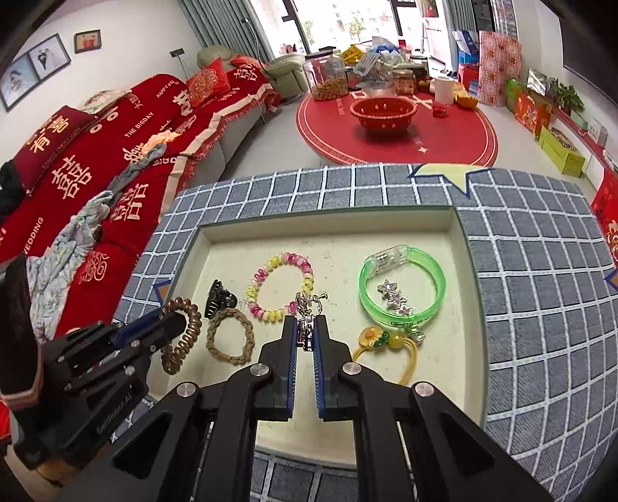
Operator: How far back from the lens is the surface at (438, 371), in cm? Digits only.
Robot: 14.7
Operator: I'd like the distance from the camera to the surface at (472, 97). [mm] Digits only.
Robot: 489
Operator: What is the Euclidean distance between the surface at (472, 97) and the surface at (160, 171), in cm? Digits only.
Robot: 126.4
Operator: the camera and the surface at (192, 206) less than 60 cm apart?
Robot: Yes
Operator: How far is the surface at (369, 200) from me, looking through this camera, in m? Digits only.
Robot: 0.263
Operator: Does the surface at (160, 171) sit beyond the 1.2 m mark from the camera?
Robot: No
